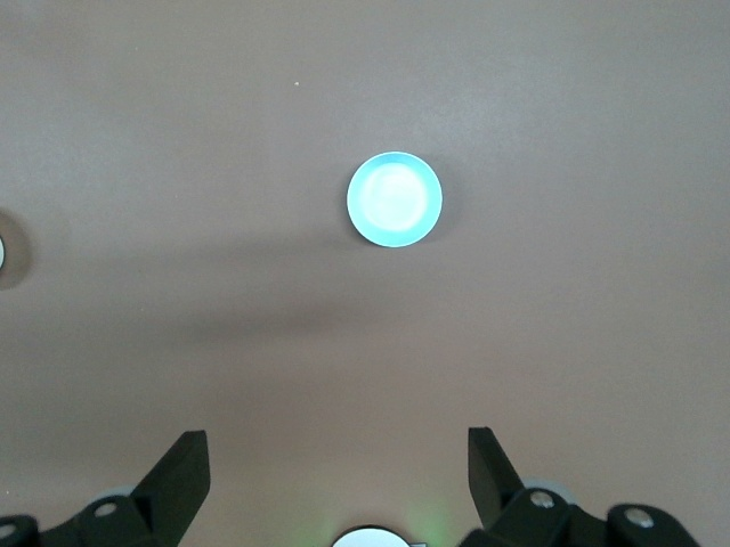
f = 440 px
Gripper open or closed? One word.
Open
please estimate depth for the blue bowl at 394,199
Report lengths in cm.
59.5
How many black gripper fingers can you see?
There are two black gripper fingers in view.
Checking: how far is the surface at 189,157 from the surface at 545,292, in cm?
52.4
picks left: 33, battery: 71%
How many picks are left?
33 picks
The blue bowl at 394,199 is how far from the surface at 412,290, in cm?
12.9
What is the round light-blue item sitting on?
It is sitting on a plain greyish surface.
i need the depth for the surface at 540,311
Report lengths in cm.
62.7
